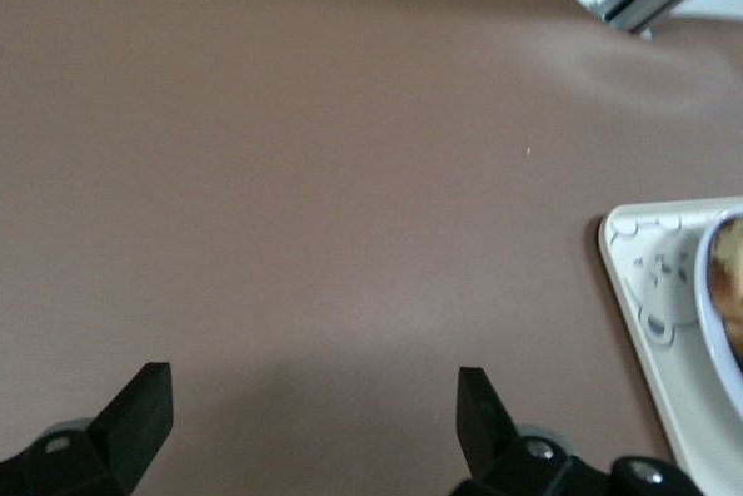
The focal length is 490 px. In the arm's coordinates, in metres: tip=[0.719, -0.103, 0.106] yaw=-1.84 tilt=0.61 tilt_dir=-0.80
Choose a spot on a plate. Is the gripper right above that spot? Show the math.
Plate: at (711, 322)
Where the gripper would land: (260, 407)
Error right in the picture ≈ 0.318 m
Error up in the picture ≈ 0.055 m
Picture right, in the arm's axes = (cos(yaw), sin(yaw)) = (cos(-1.84), sin(-1.84)) = (-0.266, -0.964)
Picture up, in the arm's axes = (-sin(yaw), cos(yaw)) = (0.964, -0.266)
Move = error right × picture right + error up × picture up = 0.318 × (-0.266, -0.964) + 0.055 × (0.964, -0.266) = (-0.032, -0.321) m
New position = tip + move = (0.719, -0.103) + (-0.032, -0.321) = (0.687, -0.424) m
Distance to move = √((-0.032)² + (-0.321)²) = 0.323 m
Lined up (within 0.02 m)? 0.323 ≥ 0.02, so no
